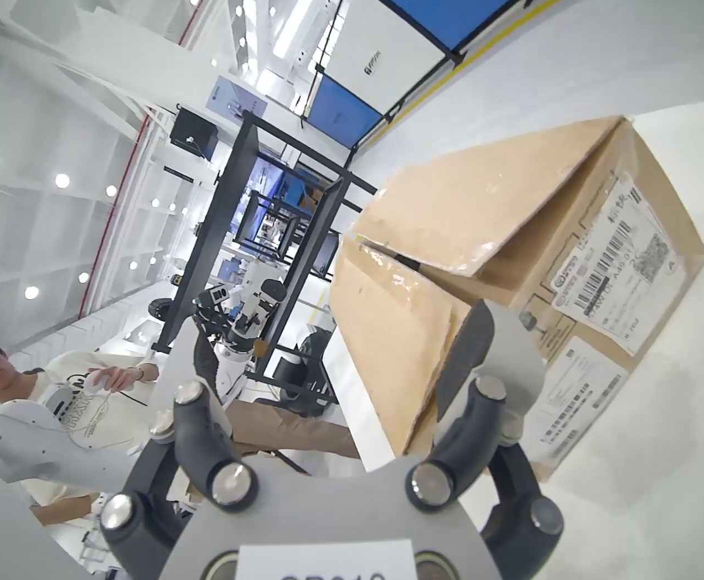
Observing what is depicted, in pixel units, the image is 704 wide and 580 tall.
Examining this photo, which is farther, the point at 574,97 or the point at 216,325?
the point at 574,97

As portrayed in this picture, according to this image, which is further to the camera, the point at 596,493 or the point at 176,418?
the point at 596,493

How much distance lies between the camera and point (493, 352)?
0.264ft

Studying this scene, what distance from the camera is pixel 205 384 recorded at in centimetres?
8.1

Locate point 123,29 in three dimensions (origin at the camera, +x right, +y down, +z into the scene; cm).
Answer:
(-255.8, -292.8, 258.5)

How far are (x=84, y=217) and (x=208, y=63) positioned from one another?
3.17 m

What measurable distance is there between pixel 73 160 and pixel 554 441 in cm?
558.3

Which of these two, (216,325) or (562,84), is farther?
(562,84)

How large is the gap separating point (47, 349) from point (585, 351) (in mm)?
5480

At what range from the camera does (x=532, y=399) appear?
78 mm

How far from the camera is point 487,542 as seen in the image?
62mm

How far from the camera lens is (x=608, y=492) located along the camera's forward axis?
18.8cm

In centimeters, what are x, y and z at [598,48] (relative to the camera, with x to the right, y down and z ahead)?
(113.3, -110.9, 109.0)

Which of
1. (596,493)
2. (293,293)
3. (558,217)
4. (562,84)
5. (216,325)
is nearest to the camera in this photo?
(558,217)

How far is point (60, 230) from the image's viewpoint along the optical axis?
3604 millimetres

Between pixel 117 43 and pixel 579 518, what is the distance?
15.568ft

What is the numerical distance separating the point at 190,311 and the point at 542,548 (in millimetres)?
1085

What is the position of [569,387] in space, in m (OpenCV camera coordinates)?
(0.155, 0.071, 0.188)

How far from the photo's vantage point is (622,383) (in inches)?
8.01

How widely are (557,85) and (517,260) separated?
5.724 feet

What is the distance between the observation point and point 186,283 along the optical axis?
2.532ft

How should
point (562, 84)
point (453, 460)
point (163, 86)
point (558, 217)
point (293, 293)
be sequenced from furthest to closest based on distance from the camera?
point (163, 86)
point (562, 84)
point (293, 293)
point (558, 217)
point (453, 460)

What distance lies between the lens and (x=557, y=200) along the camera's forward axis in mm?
147
